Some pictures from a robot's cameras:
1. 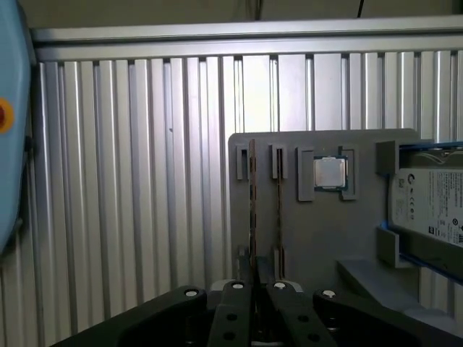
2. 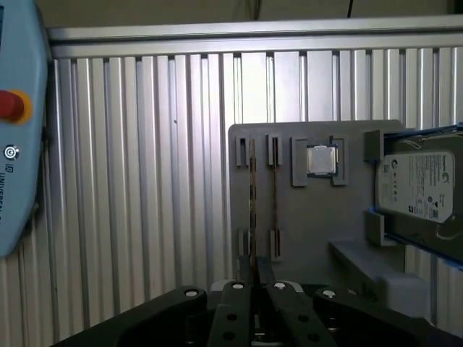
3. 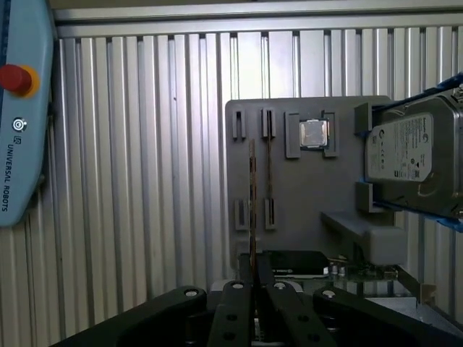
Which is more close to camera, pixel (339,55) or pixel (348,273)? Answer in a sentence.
Between pixel (339,55) and pixel (348,273), the one more in the foreground is pixel (348,273).

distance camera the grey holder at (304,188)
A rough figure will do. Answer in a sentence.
The estimated depth of the grey holder at (304,188) from the camera is 357 millimeters.

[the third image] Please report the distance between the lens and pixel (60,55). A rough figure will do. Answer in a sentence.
Looking through the camera, pixel (60,55) is about 358 millimeters away.

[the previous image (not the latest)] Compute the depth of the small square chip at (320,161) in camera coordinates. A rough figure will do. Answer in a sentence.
The distance from the camera to the small square chip at (320,161) comes out to 328 millimeters.

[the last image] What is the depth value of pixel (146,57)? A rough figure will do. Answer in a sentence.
The distance between the lens and pixel (146,57) is 358 millimeters.

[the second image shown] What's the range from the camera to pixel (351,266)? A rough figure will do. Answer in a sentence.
Pixel (351,266) sits 278 millimeters from the camera.

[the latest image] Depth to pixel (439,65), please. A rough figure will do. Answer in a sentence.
Pixel (439,65) sits 353 millimeters from the camera.

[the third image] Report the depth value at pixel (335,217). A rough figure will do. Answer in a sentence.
Relative to the camera, pixel (335,217) sits at a depth of 325 millimeters.

